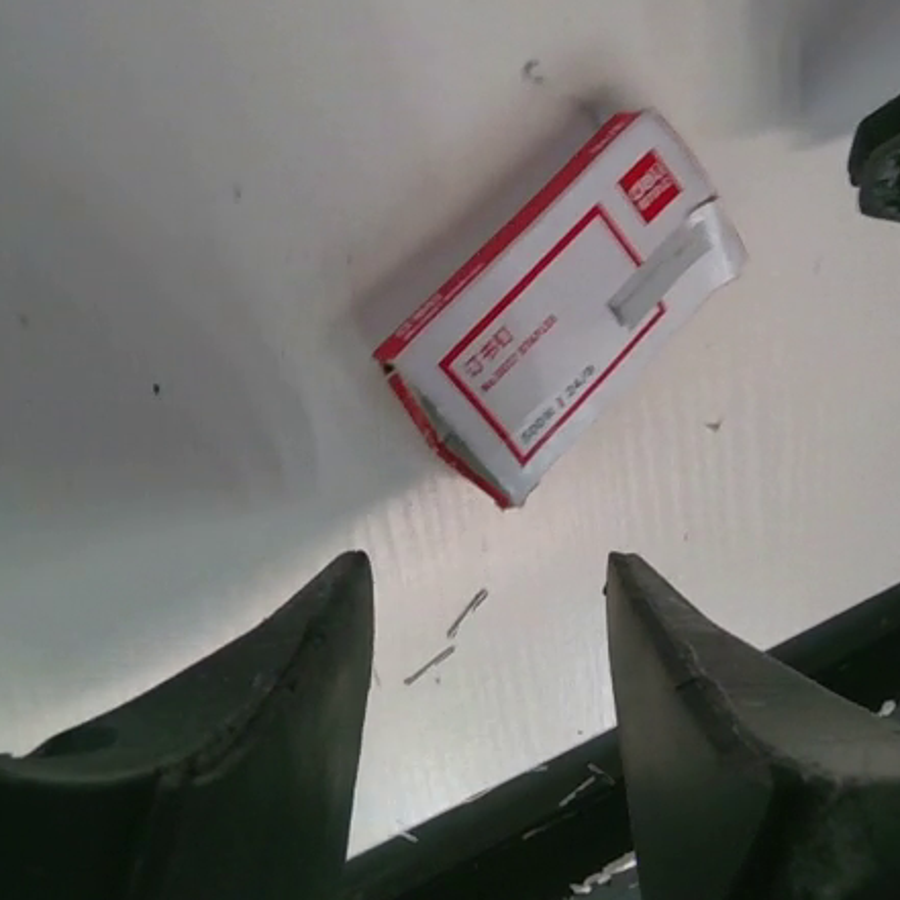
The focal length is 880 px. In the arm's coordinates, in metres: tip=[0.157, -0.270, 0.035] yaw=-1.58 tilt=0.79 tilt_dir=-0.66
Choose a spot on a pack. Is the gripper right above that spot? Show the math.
Pack: at (558, 313)
Going straight down, the gripper lands at: (413, 526)
Offset right in the image ≈ 0.023 m
Offset up in the image ≈ 0.041 m
Image right, in the arm's axes = (cos(yaw), sin(yaw)) = (cos(-1.58), sin(-1.58)) = (-0.009, -1.000)
Image up, in the arm's axes = (-sin(yaw), cos(yaw)) = (1.000, -0.009)
Move = offset right × image right + offset up × image up = 0.023 × (-0.009, -1.000) + 0.041 × (1.000, -0.009) = (0.041, -0.023) m
Goal = tip + move = (0.157, -0.270) + (0.041, -0.023) = (0.198, -0.293) m
Length of the move = √(0.041² + (-0.023)²) = 0.047 m
Lined up (within 0.02 m)? 0.047 ≥ 0.02, so no
